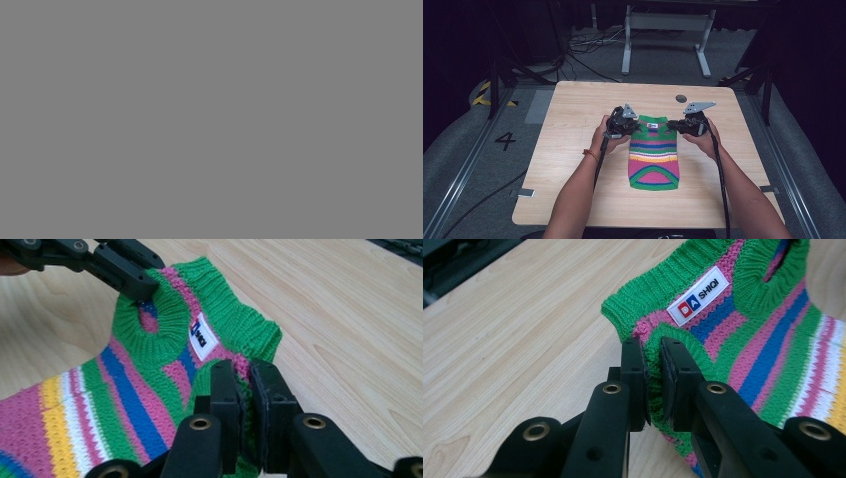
Need depth of the label near (199, 336) from the camera.

16.1 cm

Need depth of pixel (416, 444) from the camera.

16.9 cm

Need depth of pixel (407, 369) from the camera.

20.5 cm

